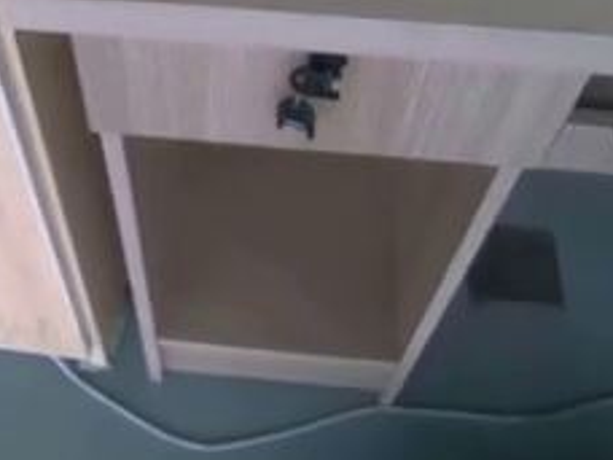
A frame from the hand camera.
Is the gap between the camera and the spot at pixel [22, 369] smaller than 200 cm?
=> Yes.
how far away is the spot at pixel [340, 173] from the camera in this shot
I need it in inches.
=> Around 43.6 in.
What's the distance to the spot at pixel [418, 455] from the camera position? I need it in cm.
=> Around 109.2 cm.
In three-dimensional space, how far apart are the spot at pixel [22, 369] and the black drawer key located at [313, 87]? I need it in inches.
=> Around 28.8 in.
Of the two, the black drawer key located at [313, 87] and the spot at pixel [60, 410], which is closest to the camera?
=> The black drawer key located at [313, 87].
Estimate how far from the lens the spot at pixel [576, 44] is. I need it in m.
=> Around 0.466 m.
